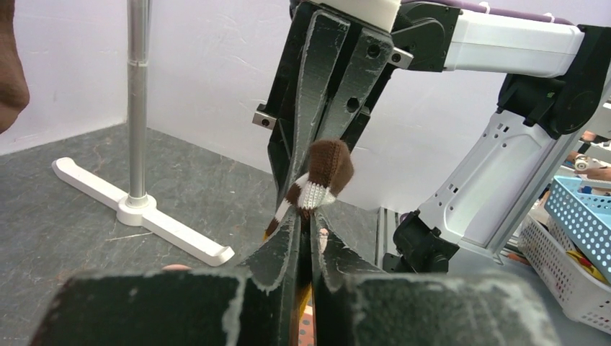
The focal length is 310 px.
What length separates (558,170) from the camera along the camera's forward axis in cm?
69.7

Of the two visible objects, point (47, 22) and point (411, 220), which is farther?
point (47, 22)

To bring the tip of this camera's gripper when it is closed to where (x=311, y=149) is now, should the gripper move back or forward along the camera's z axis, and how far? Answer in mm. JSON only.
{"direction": "back", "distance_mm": 18}

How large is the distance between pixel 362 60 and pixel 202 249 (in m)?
0.40

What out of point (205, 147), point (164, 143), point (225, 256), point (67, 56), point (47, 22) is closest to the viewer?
point (225, 256)

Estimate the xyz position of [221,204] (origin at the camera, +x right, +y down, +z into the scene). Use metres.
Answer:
(-0.179, 0.061, 0.626)

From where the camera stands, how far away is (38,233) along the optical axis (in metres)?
0.43

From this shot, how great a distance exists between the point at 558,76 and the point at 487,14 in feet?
0.44

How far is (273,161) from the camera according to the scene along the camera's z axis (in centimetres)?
21.7

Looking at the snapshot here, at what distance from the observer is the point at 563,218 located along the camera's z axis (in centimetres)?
66.6

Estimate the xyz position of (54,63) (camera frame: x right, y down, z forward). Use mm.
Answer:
(-514, -222, 618)

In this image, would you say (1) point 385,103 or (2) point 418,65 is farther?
(1) point 385,103

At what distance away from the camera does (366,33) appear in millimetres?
176

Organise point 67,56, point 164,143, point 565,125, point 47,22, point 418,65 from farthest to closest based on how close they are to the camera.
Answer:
point 164,143
point 67,56
point 47,22
point 565,125
point 418,65

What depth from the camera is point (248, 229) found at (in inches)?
22.93

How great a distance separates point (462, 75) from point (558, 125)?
0.33 meters

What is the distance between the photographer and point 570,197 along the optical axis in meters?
0.65

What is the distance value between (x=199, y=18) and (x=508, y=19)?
2.219 ft

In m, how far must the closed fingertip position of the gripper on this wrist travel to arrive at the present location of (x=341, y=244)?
0.05

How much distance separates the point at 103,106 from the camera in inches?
30.16

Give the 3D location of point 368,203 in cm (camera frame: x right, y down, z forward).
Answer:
(15.4, 7.9, 83.0)

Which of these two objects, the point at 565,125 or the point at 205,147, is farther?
the point at 205,147

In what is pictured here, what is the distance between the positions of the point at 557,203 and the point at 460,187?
1.400 feet

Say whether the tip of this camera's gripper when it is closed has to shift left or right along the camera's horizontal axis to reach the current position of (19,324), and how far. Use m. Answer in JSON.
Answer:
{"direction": "left", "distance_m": 0.304}

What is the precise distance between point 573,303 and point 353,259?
2.466 ft

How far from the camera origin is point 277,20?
28.05 inches

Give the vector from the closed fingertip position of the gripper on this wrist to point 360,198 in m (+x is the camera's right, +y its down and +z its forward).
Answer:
(0.135, 0.047, 0.679)
